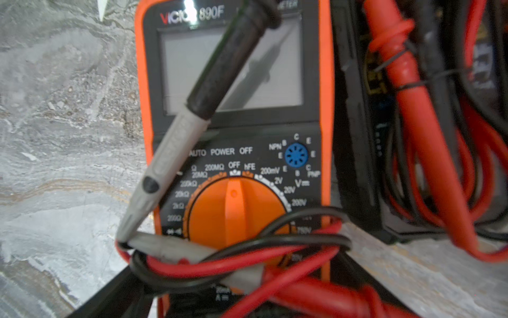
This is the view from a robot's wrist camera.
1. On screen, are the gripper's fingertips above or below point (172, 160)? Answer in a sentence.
The gripper's fingertips appear below point (172, 160) in the frame.
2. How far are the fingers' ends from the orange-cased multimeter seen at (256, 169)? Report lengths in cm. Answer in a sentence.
The distance separating the orange-cased multimeter seen at (256, 169) from the fingertips is 5.1 centimeters.
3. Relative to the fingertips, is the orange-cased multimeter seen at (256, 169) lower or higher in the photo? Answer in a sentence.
In the photo, the orange-cased multimeter seen at (256, 169) appears higher than the fingertips.
